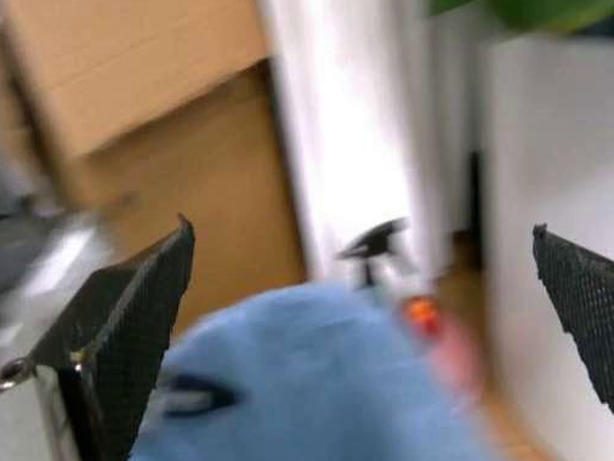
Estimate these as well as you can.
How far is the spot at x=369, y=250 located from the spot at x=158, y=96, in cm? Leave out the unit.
34.5
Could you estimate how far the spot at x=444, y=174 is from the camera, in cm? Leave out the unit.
82.3
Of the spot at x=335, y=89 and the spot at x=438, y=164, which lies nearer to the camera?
spot at x=335, y=89
